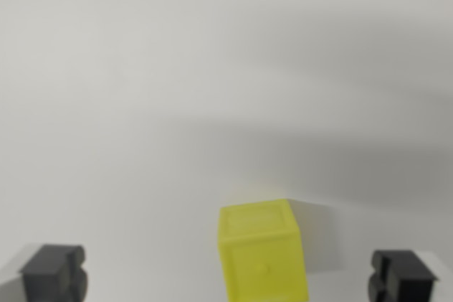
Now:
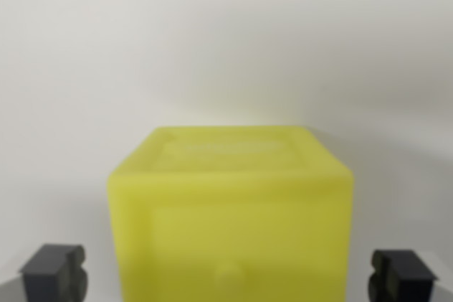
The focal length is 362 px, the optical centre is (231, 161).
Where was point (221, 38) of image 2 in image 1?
[244, 167]
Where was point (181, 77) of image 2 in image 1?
[229, 184]
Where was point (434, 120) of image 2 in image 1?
[345, 188]
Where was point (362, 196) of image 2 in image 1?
[319, 226]
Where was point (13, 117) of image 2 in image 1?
[157, 211]
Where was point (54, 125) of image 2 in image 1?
[175, 212]
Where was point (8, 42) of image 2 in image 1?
[153, 181]
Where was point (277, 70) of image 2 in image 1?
[270, 176]
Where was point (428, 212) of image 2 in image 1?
[352, 230]
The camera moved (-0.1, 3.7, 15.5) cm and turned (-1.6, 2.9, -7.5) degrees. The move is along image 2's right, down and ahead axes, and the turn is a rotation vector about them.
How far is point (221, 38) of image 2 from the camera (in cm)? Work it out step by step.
Match in image 1: (244, 167)
Lens distortion: small
Corrected for the turn = (244, 167) rotated by (1.6, -2.9, 7.5) degrees = (225, 157)
Parallax in y = 157 - 38 = 119 px
Pixels from centre = 157 - 161 = -4 px
Depth = (focal length * move down - pixels from centre * move ahead) / parallax = (362 * 3.7 - (-4) * 15.5) / 119 = (1339.4 - (-62)) / 119 = 1401.4 / 119 = 11.8 cm
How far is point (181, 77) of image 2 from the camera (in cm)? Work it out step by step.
Match in image 1: (229, 184)
Lens distortion: small
Corrected for the turn = (229, 184) rotated by (1.6, -2.9, 7.5) degrees = (208, 172)
Parallax in y = 172 - 77 = 95 px
Pixels from centre = 172 - 161 = 11 px
Depth = (focal length * move down - pixels from centre * move ahead) / parallax = (362 * 3.7 - 11 * 15.5) / 95 = (1339.4 - 170.5) / 95 = 1168.9 / 95 = 12.3 cm
